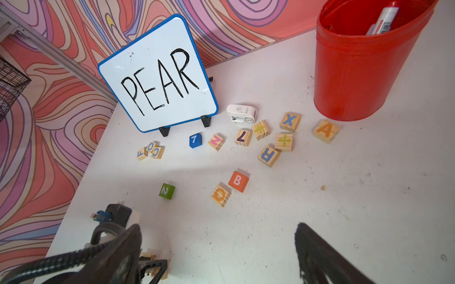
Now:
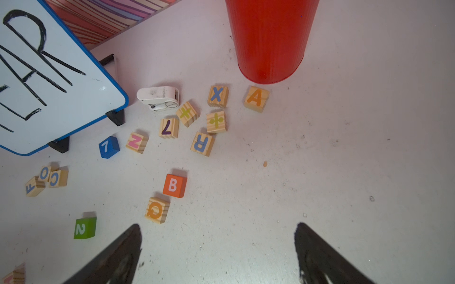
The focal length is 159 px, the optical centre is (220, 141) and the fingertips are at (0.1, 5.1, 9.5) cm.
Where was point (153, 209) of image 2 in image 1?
[218, 193]
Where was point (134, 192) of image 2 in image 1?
[205, 177]
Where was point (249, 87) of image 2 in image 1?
[320, 120]
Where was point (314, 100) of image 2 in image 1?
[388, 144]
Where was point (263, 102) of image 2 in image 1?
[332, 134]
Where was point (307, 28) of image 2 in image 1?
[388, 82]
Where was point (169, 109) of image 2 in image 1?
[246, 124]
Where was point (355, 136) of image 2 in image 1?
[433, 189]
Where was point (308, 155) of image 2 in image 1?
[371, 193]
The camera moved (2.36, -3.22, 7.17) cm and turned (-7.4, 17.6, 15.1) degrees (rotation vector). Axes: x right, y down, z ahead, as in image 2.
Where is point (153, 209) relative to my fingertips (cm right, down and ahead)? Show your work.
Same point in image 1: (218, 193)
Lens distortion: small
Corrected for the turn = (218, 193) rotated by (7.4, -17.6, -15.1) degrees = (180, 178)
Disparity in y = 178 - 209 = -31 px
Pixels from centre = 178 - 141 = 37 px
Depth = (focal length * move down - pixels from centre * move ahead) / disparity = (159 * (-3.22) - 37 * 7.17) / (-31) = (-511.98 - 265.29) / (-31) = -777.27 / (-31) = 25.1 cm
Right of the camera: about -10.5 cm
Down from the camera: about 10.0 cm
From the fingertips = (right, down, depth) - fingertips = (-10.5, 10.0, 25.1) - (0.1, 5.1, 9.5) = (-10.6, 4.9, 15.6) cm
Between the fingers? no
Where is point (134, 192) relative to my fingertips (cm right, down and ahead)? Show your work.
Same point in image 1: (205, 177)
Lens distortion: small
Corrected for the turn = (205, 177) rotated by (7.4, -17.6, -15.1) degrees = (162, 167)
Disparity in x = 162 - 134 = 28 px
Pixels from centre = 162 - 220 = -58 px
Depth = (focal length * move right - pixels from centre * move ahead) / disparity = (159 * 2.36 - (-58) * 7.17) / 28 = (375.24 - (-415.86)) / 28 = 791.1 / 28 = 28.3 cm
Right of the camera: about -15.2 cm
Down from the camera: about 8.4 cm
From the fingertips = (right, down, depth) - fingertips = (-15.2, 8.4, 28.3) - (0.1, 5.1, 9.5) = (-15.3, 3.3, 18.8) cm
Between the fingers? no
